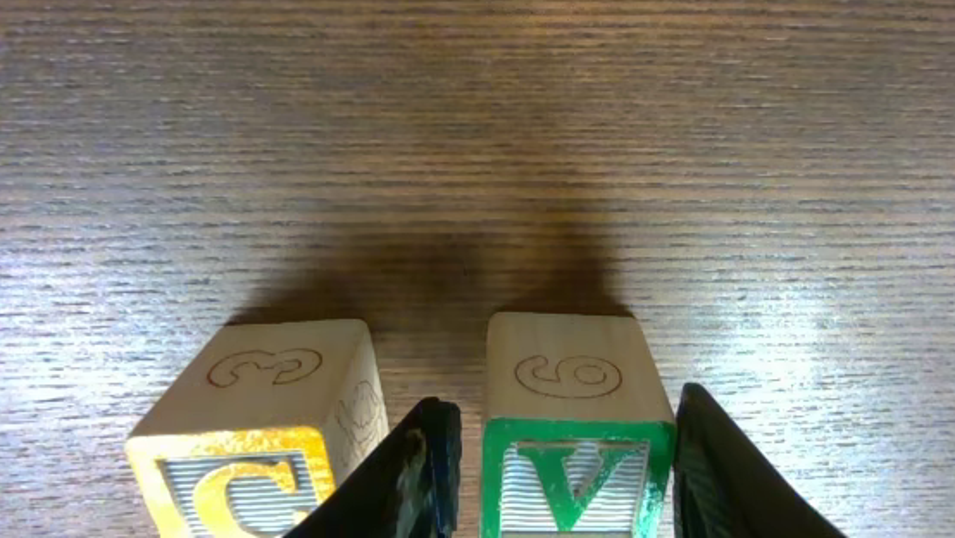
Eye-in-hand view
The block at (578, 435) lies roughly 1.2 cm from the fingertips.
